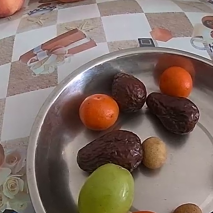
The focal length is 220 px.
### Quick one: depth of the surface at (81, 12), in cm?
The depth is 34.0 cm.

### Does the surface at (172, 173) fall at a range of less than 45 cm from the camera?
yes

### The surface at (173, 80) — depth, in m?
About 0.214 m.

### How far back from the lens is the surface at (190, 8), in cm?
Its depth is about 33.3 cm.

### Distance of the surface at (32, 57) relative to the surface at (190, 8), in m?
Close to 0.263 m.

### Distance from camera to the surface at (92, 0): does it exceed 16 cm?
yes

